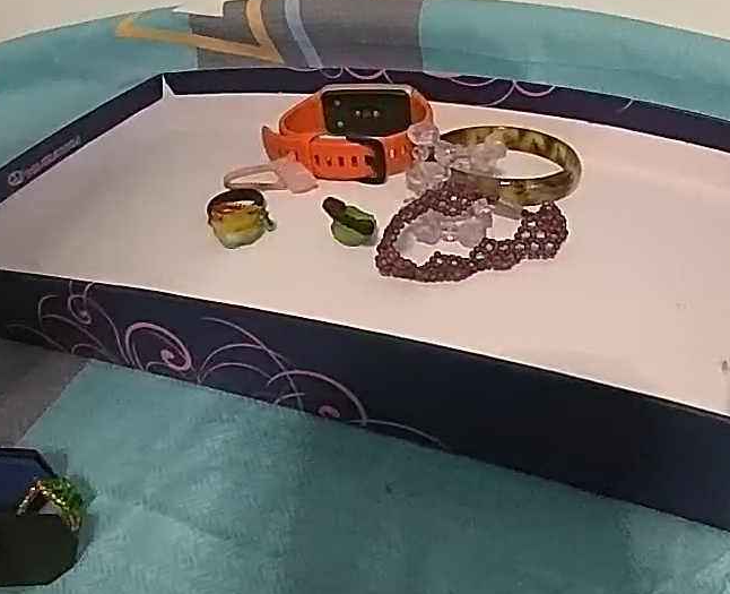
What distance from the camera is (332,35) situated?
1.382ft

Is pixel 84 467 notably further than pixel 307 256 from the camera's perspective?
No

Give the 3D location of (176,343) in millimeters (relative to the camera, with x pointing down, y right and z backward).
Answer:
(11, -49, -177)

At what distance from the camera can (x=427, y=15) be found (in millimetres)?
390

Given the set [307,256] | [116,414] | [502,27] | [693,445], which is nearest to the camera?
[693,445]

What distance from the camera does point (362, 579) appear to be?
133 mm

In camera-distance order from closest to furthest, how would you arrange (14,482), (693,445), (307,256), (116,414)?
(693,445)
(14,482)
(116,414)
(307,256)

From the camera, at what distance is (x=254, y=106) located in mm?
345

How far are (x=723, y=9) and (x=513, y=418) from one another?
1.017 ft

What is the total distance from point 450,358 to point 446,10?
308 millimetres

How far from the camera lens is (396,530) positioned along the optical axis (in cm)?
14.2

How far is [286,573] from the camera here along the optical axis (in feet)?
0.445

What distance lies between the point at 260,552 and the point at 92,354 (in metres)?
0.094

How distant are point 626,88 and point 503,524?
0.962ft

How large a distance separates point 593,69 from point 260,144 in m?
0.185

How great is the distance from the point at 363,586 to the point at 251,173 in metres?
0.181

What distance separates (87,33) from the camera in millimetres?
504

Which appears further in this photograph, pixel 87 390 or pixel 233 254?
pixel 233 254

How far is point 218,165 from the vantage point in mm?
307

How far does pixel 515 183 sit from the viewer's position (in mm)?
248

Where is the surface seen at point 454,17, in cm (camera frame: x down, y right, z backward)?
(-16.7, 5.1, -38.4)

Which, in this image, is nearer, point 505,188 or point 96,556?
point 96,556

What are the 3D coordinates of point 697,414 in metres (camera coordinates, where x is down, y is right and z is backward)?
(0.019, 0.064, -0.121)
